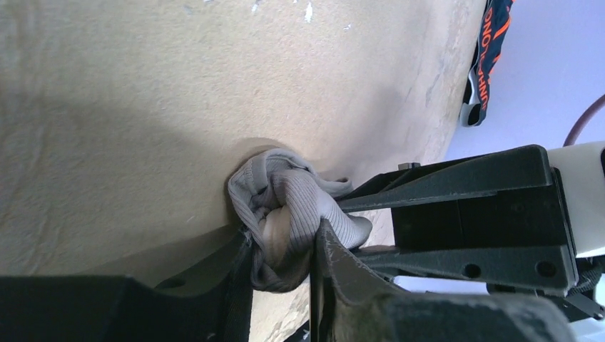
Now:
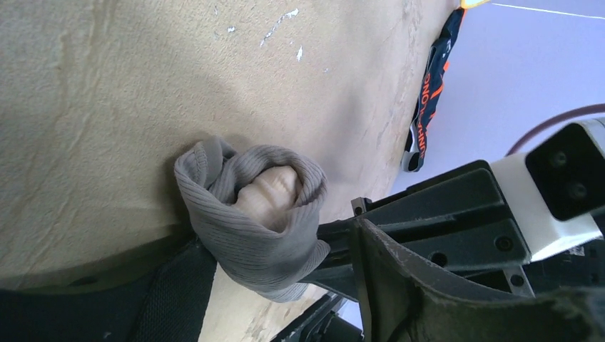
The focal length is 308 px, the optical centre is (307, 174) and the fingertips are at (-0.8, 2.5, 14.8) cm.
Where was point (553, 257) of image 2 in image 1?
out of view
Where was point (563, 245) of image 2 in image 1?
out of view
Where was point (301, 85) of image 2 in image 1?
[317, 50]
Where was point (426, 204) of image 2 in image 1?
[464, 178]
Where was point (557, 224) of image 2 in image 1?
out of view
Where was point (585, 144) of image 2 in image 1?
out of view
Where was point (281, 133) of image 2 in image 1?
[299, 108]
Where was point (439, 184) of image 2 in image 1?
[481, 157]
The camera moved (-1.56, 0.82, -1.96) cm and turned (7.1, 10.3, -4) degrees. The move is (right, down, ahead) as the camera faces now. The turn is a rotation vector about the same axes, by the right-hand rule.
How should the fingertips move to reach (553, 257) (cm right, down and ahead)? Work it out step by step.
Same point in image 1: out of view, so can't triangulate
Estimated depth ≈ 19.8 cm
Right of the camera ≈ 16.1 cm
Down from the camera ≈ 5.5 cm
From the fingertips = (right, down, depth) - fingertips = (16.1, 5.5, 19.8) - (-0.8, 2.5, 14.8) = (16.9, 3.0, 5.0) cm
Between the fingers? no
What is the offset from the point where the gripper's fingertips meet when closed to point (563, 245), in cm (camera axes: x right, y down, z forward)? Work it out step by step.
Same point in image 1: out of view, so can't triangulate
Estimated depth ≈ 16.0 cm
Right of the camera ≈ 13.6 cm
Down from the camera ≈ 3.8 cm
From the fingertips = (right, down, depth) - fingertips = (13.6, 3.8, 16.0) - (-0.8, 2.5, 14.8) = (14.4, 1.3, 1.2) cm
Between the fingers? no
